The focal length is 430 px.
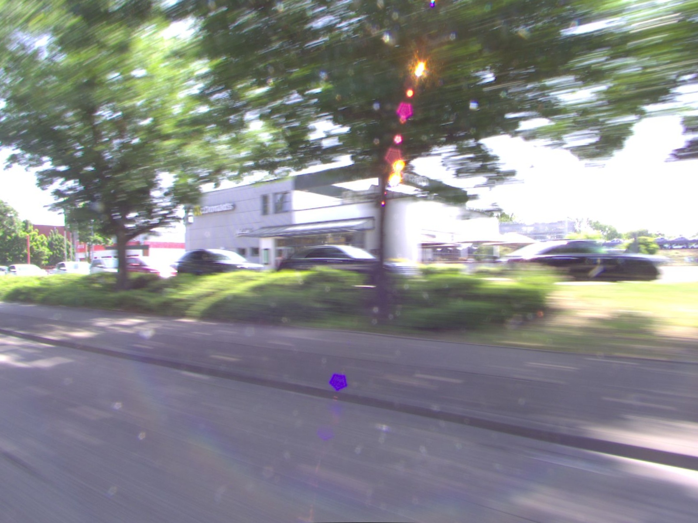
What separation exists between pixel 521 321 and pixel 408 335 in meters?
2.86

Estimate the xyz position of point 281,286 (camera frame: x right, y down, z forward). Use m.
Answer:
(-1.96, 0.72, 12.57)

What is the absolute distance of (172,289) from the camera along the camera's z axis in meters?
13.8

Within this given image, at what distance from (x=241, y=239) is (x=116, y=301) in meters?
24.1

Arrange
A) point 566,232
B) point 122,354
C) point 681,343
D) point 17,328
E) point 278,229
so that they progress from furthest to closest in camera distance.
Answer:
point 566,232, point 278,229, point 17,328, point 122,354, point 681,343

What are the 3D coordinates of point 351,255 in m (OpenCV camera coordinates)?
(0.09, -0.18, 14.16)

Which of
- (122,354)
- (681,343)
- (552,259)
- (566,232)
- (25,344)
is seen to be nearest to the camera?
(681,343)

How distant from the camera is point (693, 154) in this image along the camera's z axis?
628 cm

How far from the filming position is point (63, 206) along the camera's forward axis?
56.3 ft

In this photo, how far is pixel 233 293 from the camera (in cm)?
1192

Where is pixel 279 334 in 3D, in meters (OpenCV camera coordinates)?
(-1.41, 1.44, 8.74)

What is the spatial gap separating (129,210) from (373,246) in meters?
11.5

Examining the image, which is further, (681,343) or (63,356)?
(63,356)

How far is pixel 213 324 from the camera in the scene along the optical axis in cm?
1044

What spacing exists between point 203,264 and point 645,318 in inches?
605

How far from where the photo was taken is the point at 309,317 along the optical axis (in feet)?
33.5

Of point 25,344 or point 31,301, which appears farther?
point 31,301

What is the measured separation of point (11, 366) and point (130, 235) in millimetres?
10586

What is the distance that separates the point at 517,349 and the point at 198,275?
13.1m

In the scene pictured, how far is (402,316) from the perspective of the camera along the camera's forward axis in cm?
956

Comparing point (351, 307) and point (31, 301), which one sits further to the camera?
point (31, 301)

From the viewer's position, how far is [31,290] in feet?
61.3

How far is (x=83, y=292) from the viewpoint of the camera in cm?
1750
